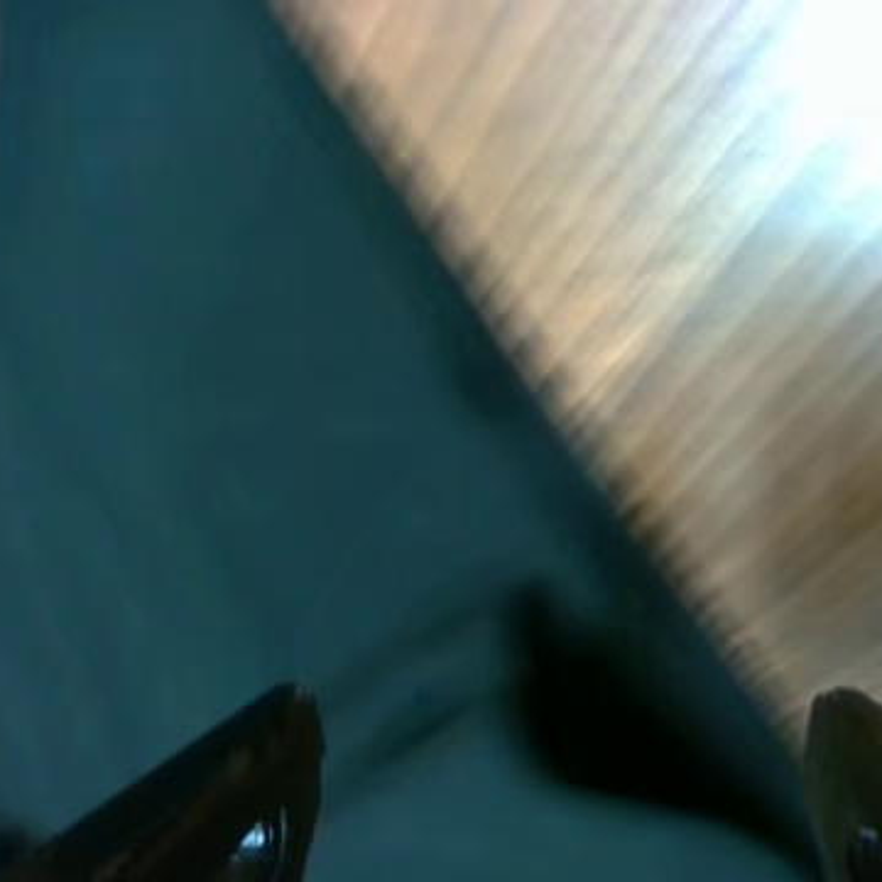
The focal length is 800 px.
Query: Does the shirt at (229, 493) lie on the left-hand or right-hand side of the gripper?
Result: left
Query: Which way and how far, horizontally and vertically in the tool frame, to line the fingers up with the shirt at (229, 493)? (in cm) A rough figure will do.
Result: left 8 centimetres, then down 2 centimetres
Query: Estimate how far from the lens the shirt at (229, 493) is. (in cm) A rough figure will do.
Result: around 19 centimetres
